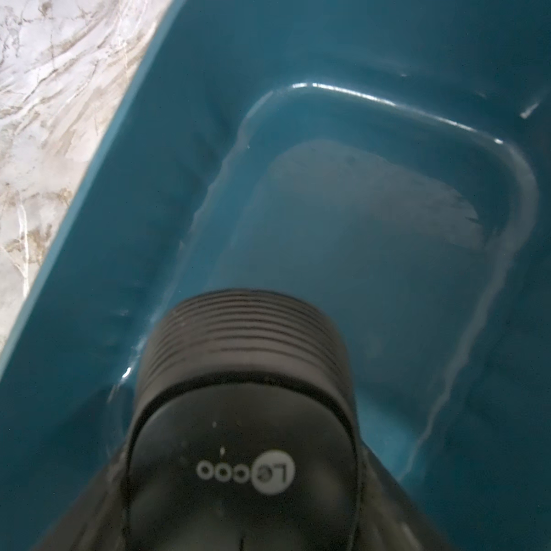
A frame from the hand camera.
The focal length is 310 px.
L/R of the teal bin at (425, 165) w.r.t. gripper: right
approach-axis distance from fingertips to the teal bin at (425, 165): 3 in
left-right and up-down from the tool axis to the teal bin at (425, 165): right: 3 in / up: 3 in
